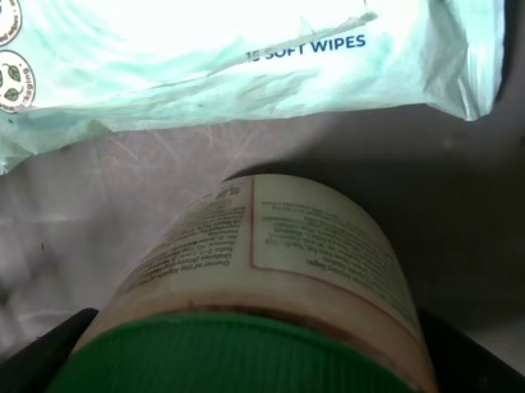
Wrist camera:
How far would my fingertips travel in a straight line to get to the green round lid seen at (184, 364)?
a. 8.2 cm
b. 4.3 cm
b
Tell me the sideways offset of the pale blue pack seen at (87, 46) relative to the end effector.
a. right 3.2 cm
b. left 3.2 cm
b
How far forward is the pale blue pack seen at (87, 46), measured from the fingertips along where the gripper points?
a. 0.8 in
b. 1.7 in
a
